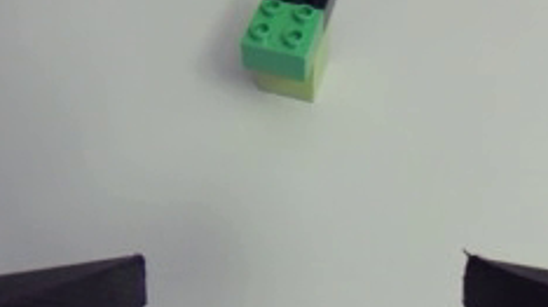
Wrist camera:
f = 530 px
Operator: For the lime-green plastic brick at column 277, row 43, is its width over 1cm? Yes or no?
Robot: Yes
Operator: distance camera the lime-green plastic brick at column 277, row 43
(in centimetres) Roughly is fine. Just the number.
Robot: 25
